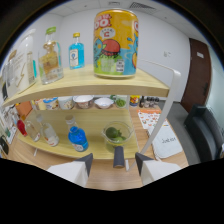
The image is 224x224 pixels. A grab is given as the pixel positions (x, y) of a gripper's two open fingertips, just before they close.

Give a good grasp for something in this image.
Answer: [[65, 130], [82, 126]]

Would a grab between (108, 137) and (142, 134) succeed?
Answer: No

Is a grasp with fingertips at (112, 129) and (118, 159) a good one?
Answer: No

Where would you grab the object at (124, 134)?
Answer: [[98, 144], [135, 140]]

